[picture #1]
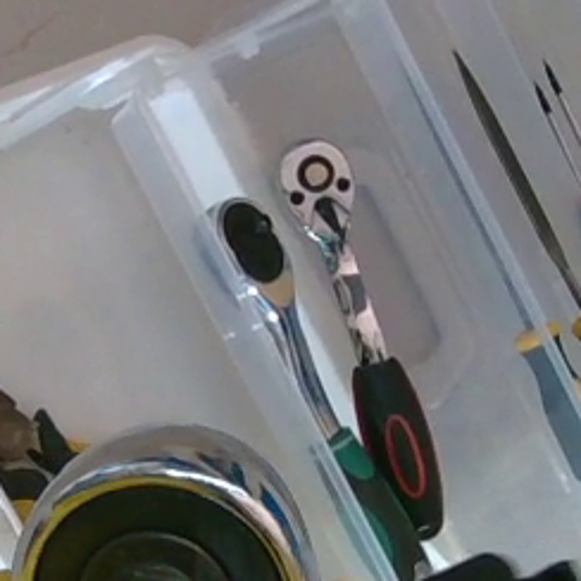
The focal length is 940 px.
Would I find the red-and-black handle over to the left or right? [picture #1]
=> right
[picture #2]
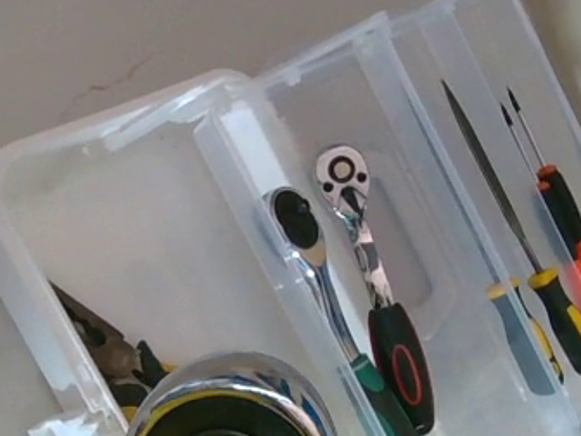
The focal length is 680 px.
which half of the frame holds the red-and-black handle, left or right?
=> right
